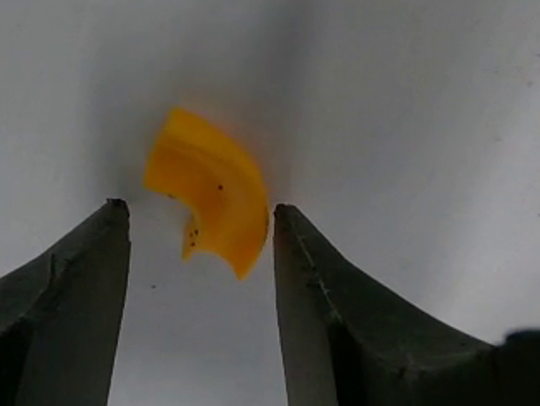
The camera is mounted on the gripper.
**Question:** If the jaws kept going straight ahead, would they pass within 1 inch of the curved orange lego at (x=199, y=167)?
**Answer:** yes

